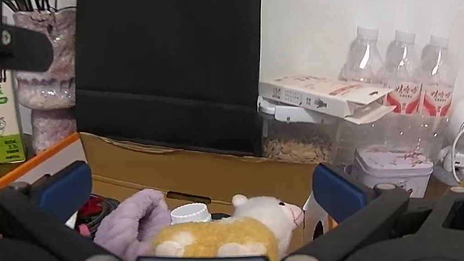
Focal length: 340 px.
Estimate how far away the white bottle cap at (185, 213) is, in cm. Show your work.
Physical size ~ 3.8 cm
Endpoints: (170, 215), (208, 211)
Apparent size = sqrt((208 - 170)**2 + (215 - 211)**2) = 38 px
Depth = focal length * physical size / apparent size = 340 * 3.8 / 38 = 34.0 cm
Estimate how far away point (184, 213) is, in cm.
32.2
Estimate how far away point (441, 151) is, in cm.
44.2
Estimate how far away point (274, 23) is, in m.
0.500
